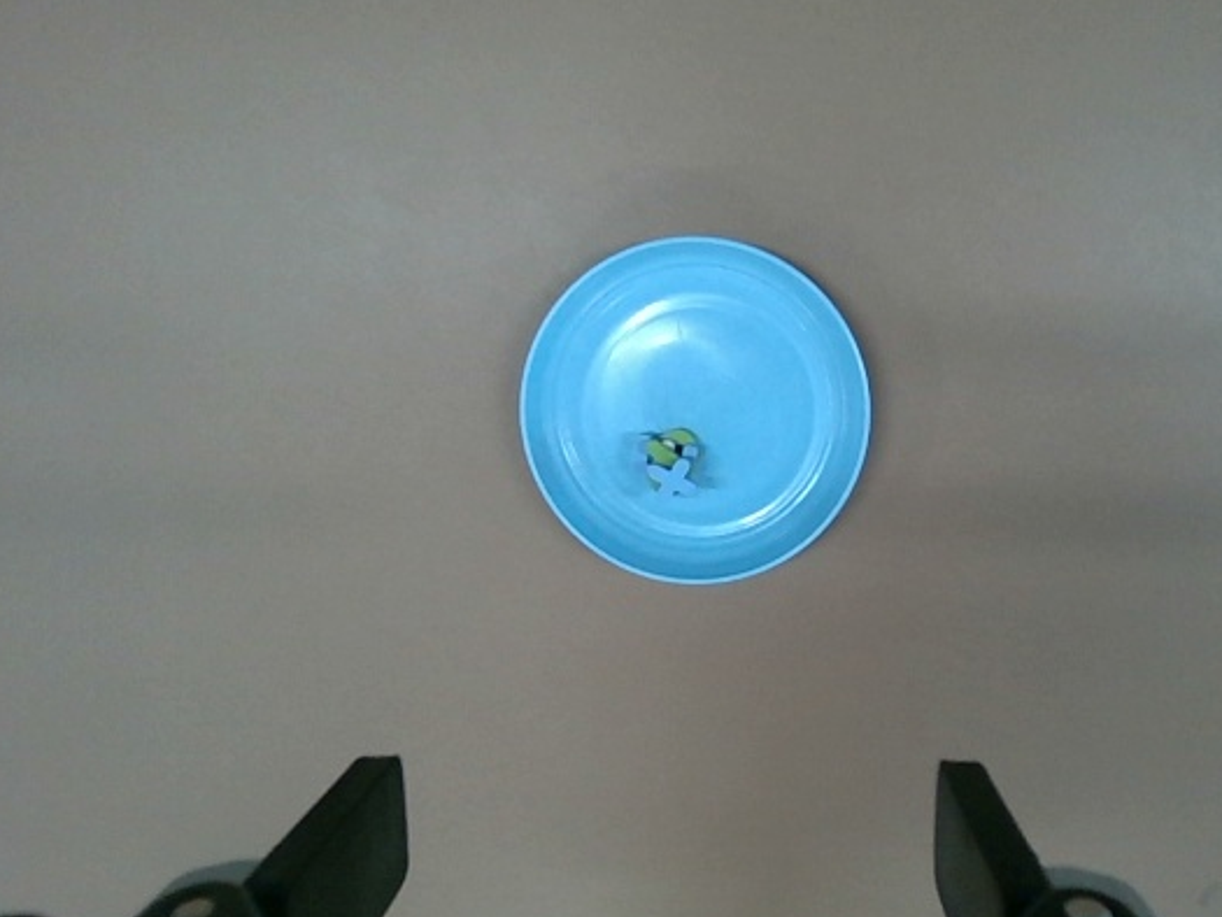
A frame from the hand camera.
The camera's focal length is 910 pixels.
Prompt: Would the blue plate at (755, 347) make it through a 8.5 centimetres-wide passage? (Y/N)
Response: N

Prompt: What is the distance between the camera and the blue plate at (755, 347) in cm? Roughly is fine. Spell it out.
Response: fifty-three centimetres

